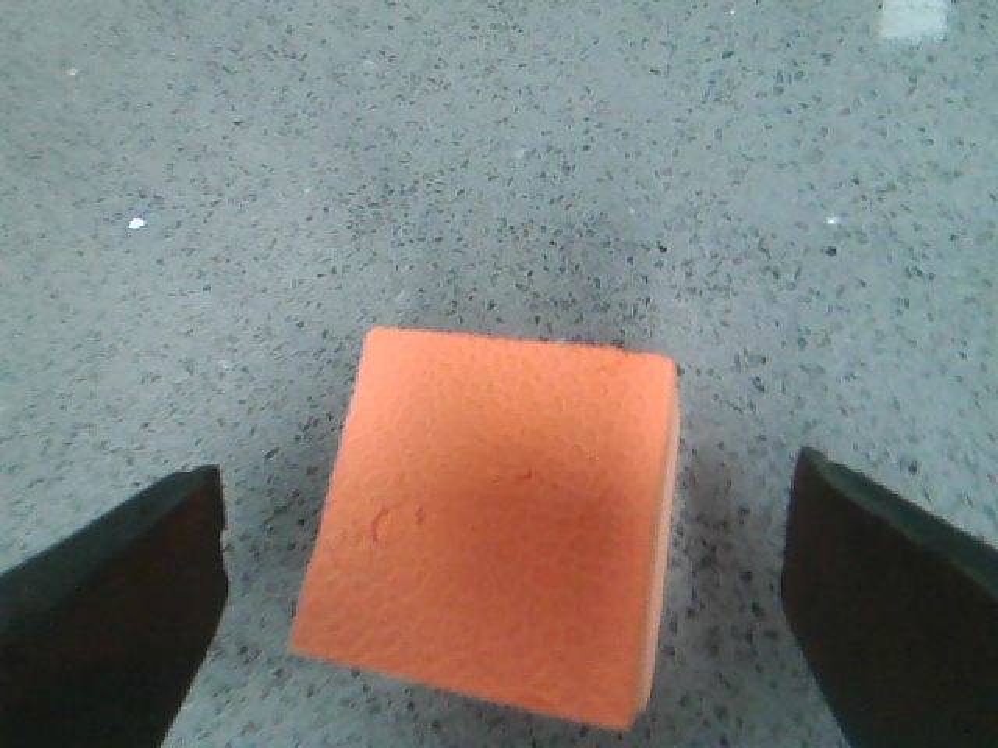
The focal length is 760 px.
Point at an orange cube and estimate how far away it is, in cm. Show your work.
Location: (487, 564)
Endpoints: (464, 691), (543, 343)
Apparent size = √((543 - 464)² + (691 - 343)²) = 357 px
Physical size ≈ 5.9 cm
Distance = focal length × physical size / apparent size = 760 × 5.9 / 357 = 12.6 cm
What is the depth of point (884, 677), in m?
0.078
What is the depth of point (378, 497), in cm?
13.4
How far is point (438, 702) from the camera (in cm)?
18.0
